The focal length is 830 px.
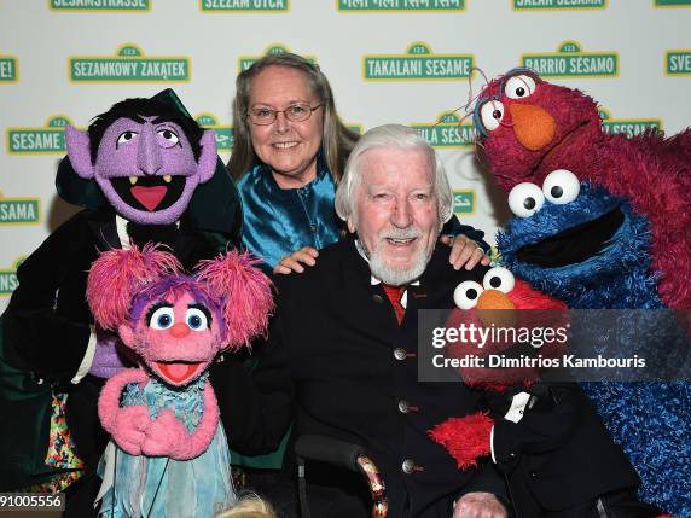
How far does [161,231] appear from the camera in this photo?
2402 millimetres

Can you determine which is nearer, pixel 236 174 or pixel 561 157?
pixel 561 157

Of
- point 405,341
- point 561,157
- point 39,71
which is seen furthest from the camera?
point 39,71

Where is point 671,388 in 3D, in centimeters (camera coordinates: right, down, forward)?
(79, 31, 200)

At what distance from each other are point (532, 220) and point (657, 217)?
0.95ft

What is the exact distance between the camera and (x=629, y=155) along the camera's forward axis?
1.99m

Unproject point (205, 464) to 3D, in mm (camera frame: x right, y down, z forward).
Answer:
(-356, 524, 2122)

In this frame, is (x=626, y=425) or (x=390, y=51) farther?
(x=390, y=51)

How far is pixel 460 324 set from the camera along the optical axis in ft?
7.00

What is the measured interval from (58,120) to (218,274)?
72.5 inches

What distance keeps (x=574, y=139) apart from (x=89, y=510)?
5.28 feet

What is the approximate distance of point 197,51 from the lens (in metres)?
3.51

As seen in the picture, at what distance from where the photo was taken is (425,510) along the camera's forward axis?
2.26m

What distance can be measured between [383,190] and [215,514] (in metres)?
0.99

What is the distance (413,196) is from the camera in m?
2.39

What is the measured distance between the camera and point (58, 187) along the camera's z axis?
98.6 inches

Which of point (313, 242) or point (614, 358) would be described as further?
point (313, 242)

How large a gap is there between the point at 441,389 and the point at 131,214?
101cm

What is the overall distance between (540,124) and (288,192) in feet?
4.16

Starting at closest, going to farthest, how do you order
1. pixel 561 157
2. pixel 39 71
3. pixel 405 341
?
1. pixel 561 157
2. pixel 405 341
3. pixel 39 71

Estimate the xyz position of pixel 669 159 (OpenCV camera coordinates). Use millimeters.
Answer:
(785, -240, 2004)

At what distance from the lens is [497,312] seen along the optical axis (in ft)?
6.56

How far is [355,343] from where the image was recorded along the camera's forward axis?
7.81 ft
